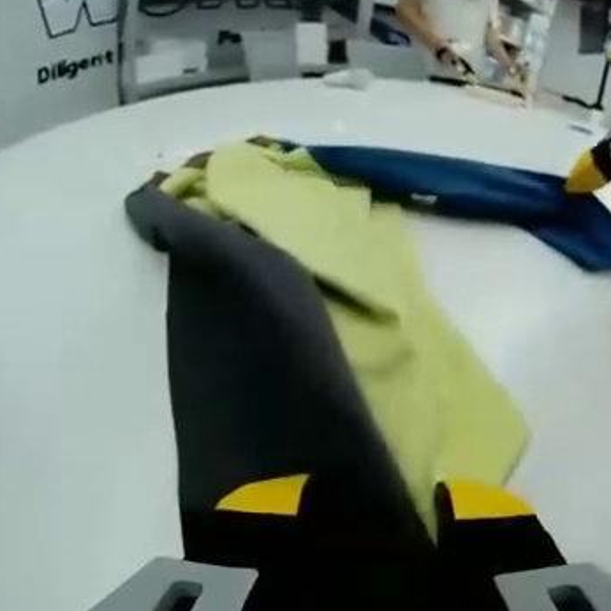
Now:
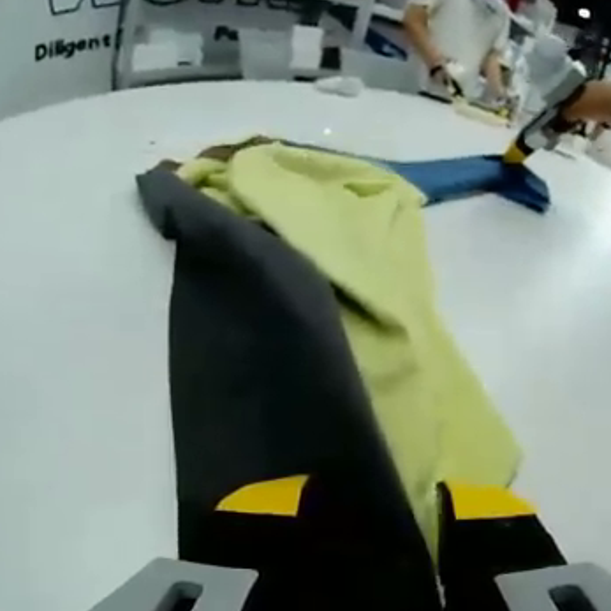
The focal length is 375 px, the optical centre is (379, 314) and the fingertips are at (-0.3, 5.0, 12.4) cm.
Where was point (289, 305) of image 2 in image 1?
[274, 304]
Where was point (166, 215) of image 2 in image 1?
[153, 229]
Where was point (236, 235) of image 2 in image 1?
[217, 240]
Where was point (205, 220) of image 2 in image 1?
[187, 230]
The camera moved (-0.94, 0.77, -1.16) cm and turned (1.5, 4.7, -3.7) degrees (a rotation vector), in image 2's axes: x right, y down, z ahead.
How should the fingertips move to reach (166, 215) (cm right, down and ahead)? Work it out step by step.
Same point in image 1: (153, 229)
Lens distortion: too large to triangulate
Depth by eye ≈ 22.0 cm
Right of the camera ≈ -14.6 cm
Down from the camera ≈ -6.7 cm
Offset = (right, down, depth) - fingertips = (-14.6, -6.7, 22.0) - (-0.3, 5.0, 12.4) = (-14.3, -11.7, 9.6) cm
Would closing now pinch that exact spot? no
